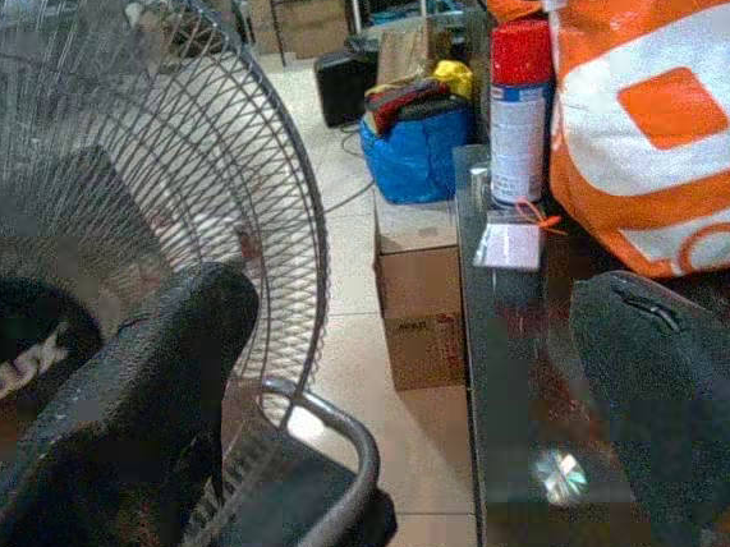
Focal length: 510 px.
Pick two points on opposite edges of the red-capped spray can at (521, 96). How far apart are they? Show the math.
True span ≈ 18.7 cm
Opposite edges: (518, 201), (524, 19)
Span in the image = √((524 - 518)² + (201 - 19)²) = 182 px
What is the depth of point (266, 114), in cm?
30.6
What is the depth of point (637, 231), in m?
0.423
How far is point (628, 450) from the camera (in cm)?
8.2
